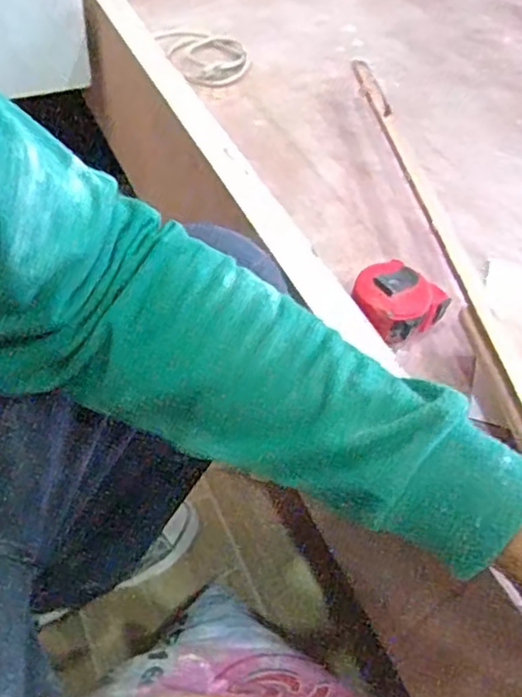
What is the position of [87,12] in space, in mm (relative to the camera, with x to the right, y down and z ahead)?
(-226, -427, 832)

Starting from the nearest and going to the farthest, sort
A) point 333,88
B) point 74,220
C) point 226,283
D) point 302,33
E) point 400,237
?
point 74,220 → point 226,283 → point 400,237 → point 333,88 → point 302,33

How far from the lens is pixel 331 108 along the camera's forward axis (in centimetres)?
77.6

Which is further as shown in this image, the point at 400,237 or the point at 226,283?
the point at 400,237

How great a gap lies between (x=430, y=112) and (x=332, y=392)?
2.032ft

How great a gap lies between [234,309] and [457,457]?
0.415ft

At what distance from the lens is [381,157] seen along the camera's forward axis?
699 mm

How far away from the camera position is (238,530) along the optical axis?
2.545 ft

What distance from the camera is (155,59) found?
2.345 ft

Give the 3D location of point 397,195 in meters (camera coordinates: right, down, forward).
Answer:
(0.135, -0.150, 0.657)

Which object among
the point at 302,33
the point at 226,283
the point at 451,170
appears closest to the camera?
the point at 226,283

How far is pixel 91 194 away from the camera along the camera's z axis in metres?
0.304

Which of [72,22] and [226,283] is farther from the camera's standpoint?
[72,22]

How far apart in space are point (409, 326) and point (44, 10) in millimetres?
668

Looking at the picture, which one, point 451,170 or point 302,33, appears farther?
point 302,33

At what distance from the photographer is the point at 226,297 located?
0.315 m

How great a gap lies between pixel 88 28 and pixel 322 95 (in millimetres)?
317

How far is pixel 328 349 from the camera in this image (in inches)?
11.91

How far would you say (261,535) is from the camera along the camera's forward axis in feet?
2.534

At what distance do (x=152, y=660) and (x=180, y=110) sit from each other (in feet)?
1.835

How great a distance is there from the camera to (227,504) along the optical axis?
799 millimetres

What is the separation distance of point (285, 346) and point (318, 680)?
40.6 centimetres

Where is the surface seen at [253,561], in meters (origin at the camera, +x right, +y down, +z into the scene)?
(-0.009, 0.270, 0.748)
